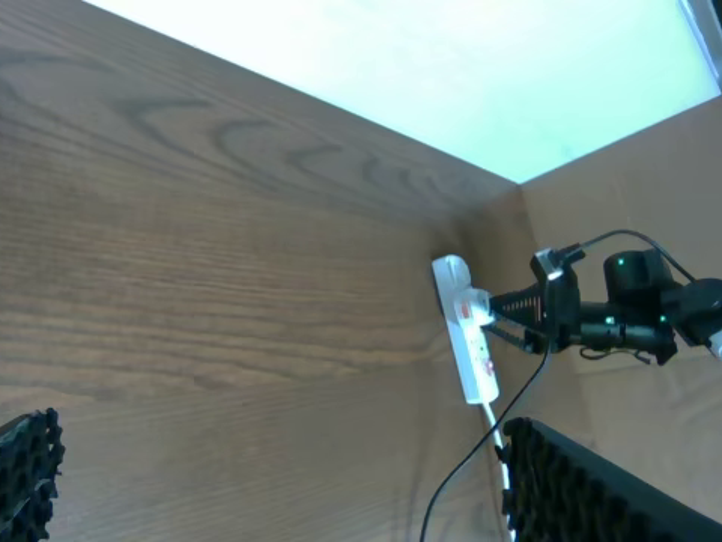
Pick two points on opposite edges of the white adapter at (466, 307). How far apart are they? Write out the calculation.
True size ≈ 21.0 cm
Opposite edges: (452, 254), (491, 401)
Size in the image = √((491 - 452)² + (401 - 254)²) = 152 px
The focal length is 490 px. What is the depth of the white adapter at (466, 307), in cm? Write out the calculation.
Depth = focal length × true size / size in the image = 490 × 21.0 / 152 = 67.7 cm
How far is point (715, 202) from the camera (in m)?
0.813
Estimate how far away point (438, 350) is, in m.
0.660
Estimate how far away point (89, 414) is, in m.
0.337
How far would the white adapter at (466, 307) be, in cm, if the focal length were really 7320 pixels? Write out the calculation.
Depth = focal length × true size / size in the image = 7320 × 21.0 / 152 = 1011.3 cm
